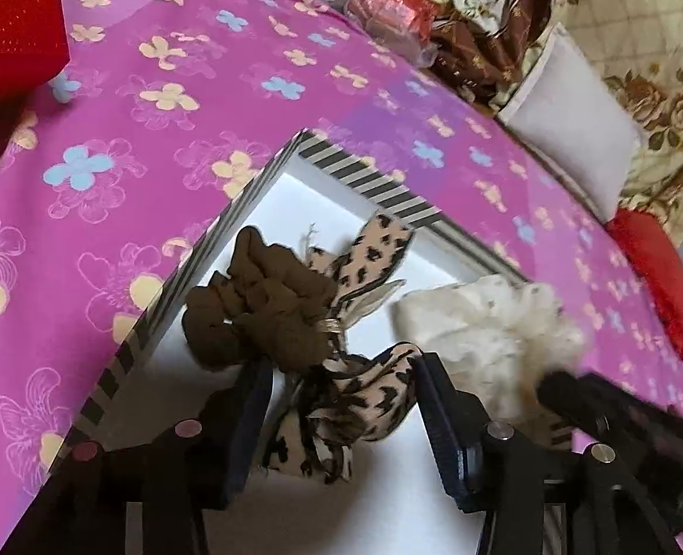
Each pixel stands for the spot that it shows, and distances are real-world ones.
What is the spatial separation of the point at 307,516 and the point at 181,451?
0.08 metres

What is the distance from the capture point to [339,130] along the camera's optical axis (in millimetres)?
288

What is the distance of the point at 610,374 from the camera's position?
30.5cm

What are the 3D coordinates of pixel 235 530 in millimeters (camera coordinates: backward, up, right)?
(-109, -96, -40)

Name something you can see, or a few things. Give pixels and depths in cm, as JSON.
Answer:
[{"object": "brown scrunchie", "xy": [265, 315], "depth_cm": 12.5}, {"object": "cream dotted scrunchie", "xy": [488, 326], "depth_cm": 18.9}, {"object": "white pillow", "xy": [570, 126], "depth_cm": 65.8}, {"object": "red cushion", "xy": [652, 268], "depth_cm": 57.1}]

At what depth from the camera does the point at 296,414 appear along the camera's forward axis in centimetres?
12.1

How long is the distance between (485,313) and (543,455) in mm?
134

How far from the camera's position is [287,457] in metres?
0.11

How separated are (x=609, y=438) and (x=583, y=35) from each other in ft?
3.31

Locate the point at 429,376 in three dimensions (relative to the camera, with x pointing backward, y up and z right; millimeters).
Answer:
(-103, -30, 26)

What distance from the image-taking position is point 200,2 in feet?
0.96

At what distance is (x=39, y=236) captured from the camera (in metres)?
0.13

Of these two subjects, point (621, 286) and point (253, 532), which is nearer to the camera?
point (253, 532)

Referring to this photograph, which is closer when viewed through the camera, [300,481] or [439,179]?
[300,481]

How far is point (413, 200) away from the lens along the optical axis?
21.9cm

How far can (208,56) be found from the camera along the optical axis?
10.34 inches

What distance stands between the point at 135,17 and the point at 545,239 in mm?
505
